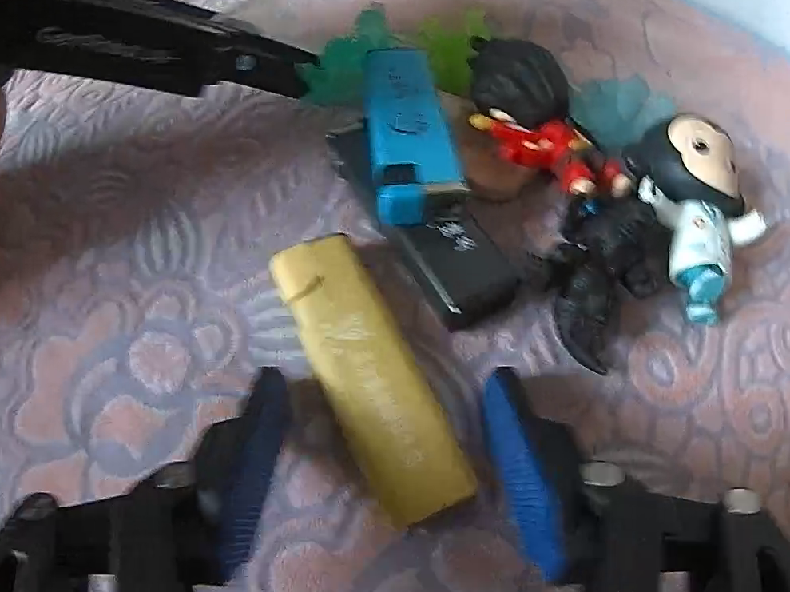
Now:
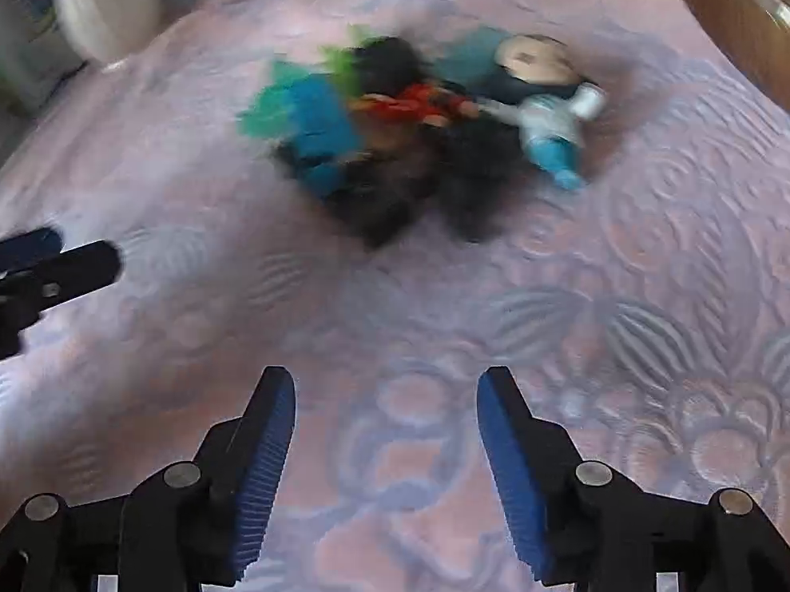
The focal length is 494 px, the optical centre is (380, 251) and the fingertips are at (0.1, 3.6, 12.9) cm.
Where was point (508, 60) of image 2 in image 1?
[684, 143]
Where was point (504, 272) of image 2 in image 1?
[615, 415]
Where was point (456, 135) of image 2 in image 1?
[597, 212]
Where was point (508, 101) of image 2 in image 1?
[669, 193]
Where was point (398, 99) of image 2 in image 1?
[537, 135]
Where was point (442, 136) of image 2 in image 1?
[583, 207]
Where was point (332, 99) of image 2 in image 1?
[428, 92]
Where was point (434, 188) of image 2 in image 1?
[562, 279]
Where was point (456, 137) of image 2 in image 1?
[597, 214]
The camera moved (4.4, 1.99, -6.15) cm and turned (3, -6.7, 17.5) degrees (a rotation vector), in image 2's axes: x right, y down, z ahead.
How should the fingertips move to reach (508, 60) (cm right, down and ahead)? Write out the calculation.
Match in image 1: (684, 143)
Lens distortion: too large to triangulate
Estimated depth ≈ 18.6 cm
Right of the camera ≈ 5.2 cm
Down from the camera ≈ -7.8 cm
Offset = (right, down, depth) − fingertips = (5.2, -7.8, 18.6) − (0.1, 3.6, 12.9) = (5.1, -11.4, 5.7) cm
If I closed now, would that point be between the fingertips? no
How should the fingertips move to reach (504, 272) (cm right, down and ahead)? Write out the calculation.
Match in image 1: (615, 415)
Lens distortion: too large to triangulate
Estimated depth ≈ 16.7 cm
Right of the camera = (x − centre x) × depth ÷ focal length = (504 − 380) × 16.7 ÷ 494 = 4.2 cm
Down from the camera = (y − centre y) × depth ÷ focal length = (272 − 251) × 16.7 ÷ 494 = 0.7 cm
Offset = (right, down, depth) − fingertips = (4.2, 0.7, 16.7) − (0.1, 3.6, 12.9) = (4.1, -2.9, 3.8) cm
If I closed now, would that point be between the fingertips? no
